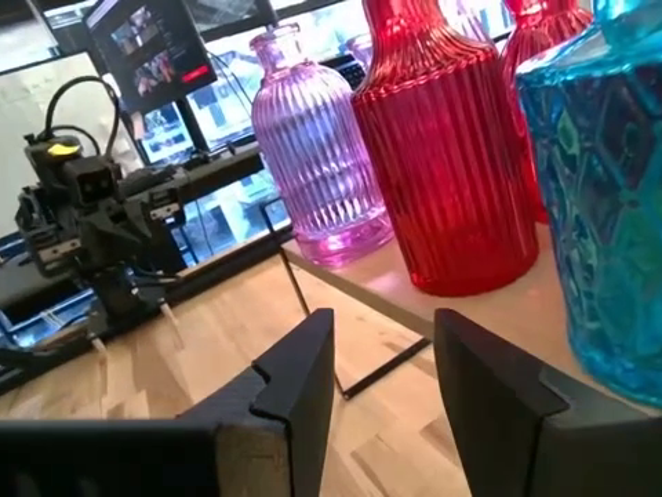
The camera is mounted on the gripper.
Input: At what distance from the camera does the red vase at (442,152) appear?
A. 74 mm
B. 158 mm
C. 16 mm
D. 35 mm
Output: B. 158 mm
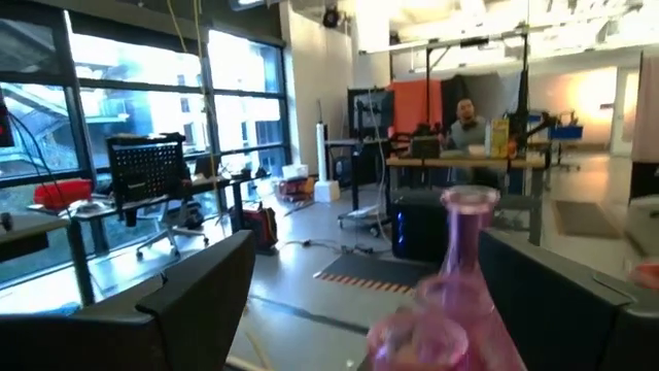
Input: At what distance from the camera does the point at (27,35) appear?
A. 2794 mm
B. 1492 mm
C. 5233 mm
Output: A. 2794 mm
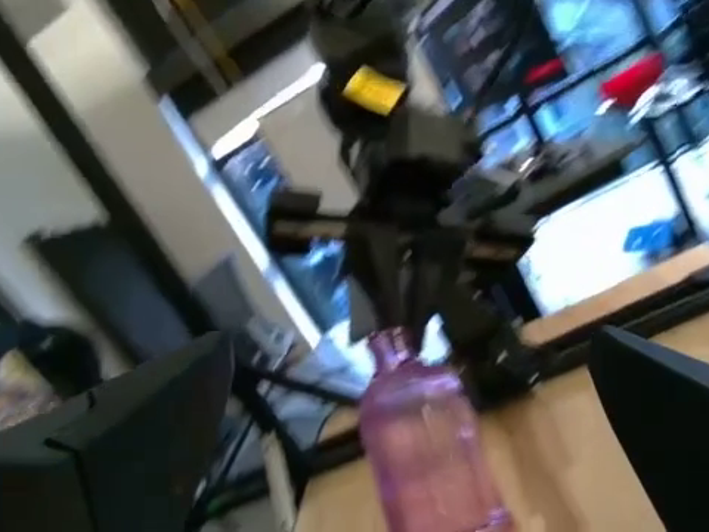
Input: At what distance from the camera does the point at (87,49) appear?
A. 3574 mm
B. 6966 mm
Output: A. 3574 mm
